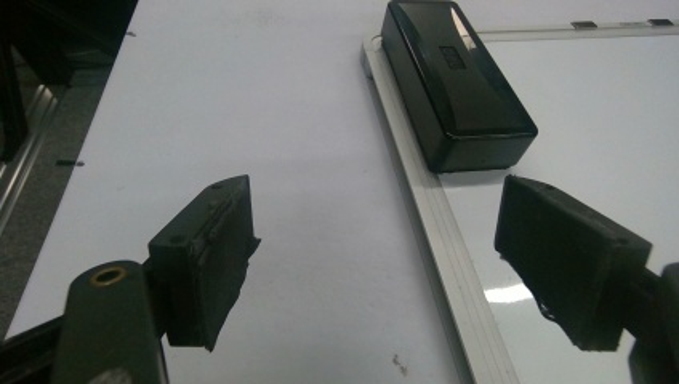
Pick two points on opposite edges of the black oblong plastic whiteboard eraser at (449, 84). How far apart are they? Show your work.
Real size ≈ 5.3 cm
Edges: (403, 102), (496, 67)
Apparent size = √((496 − 403)² + (102 − 67)²) = 99 px
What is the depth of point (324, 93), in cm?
22.5
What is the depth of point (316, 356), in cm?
13.7
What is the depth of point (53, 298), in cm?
14.3
